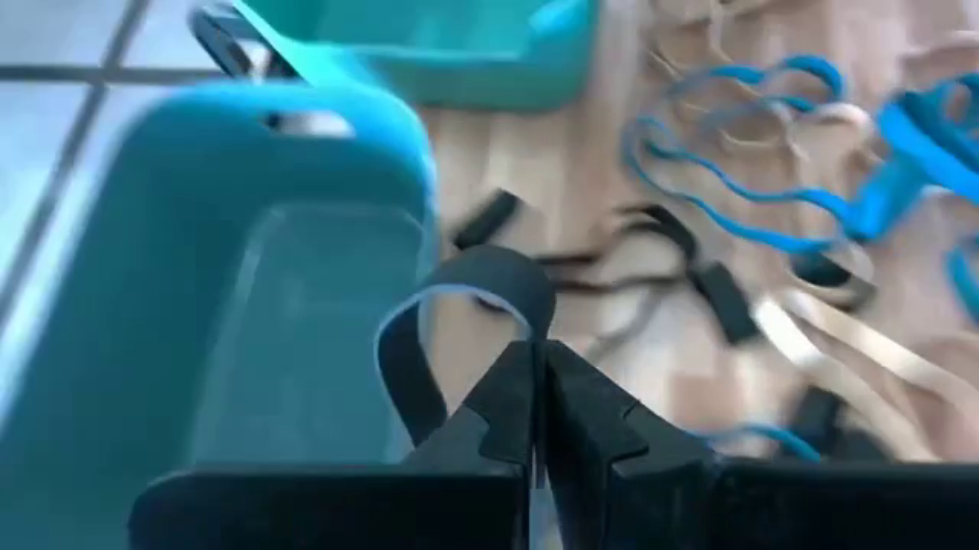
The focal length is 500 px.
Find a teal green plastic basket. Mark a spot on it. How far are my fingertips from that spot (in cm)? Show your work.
Where the fingertips would meet: at (538, 365), depth: about 11.0 cm
Teal green plastic basket: at (517, 58), depth: about 32.3 cm
Forward = object depth - fingertip depth = 32.3 - 11.0 = 21.3 cm
Right of the fingertips: about 0.6 cm
Down from the fingertips: about -16.3 cm
Distance = sqrt(forward^2 + right^2 + down^2) = sqrt(21.3^2 + 0.6^2 + (-16.3)^2) = 26.8 cm
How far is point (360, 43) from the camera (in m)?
0.427
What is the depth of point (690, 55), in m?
0.384
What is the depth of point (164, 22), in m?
1.737
